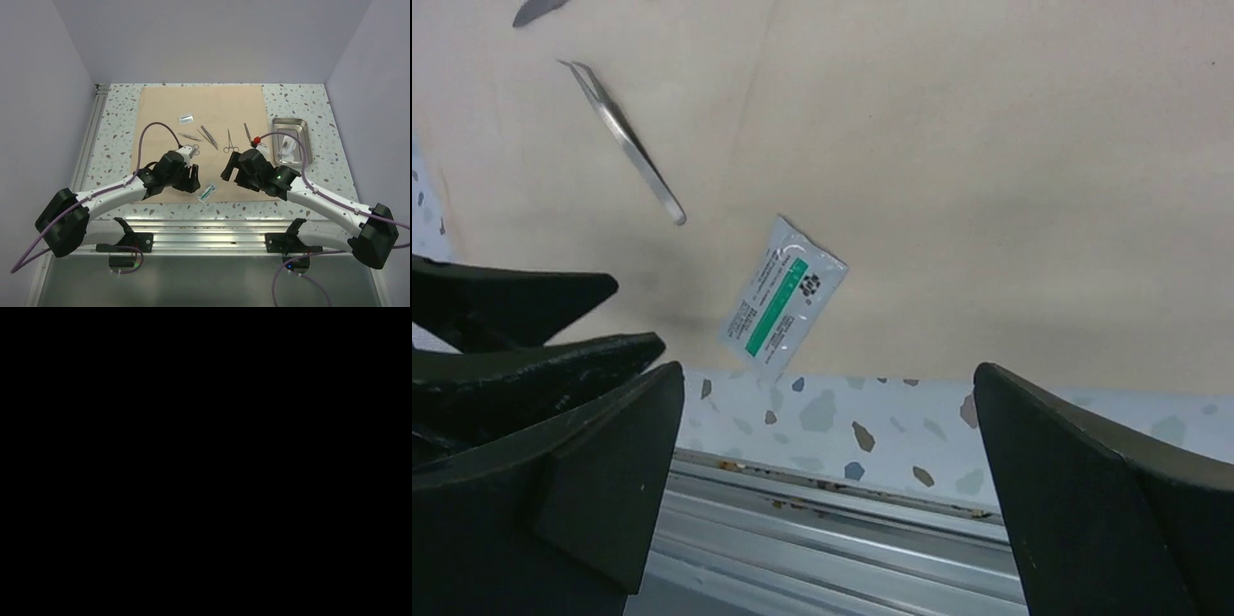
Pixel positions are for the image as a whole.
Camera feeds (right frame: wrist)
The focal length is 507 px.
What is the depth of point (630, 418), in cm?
11.1
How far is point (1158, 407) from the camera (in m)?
0.210
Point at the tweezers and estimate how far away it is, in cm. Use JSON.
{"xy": [624, 135], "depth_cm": 29.6}
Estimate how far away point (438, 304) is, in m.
0.225
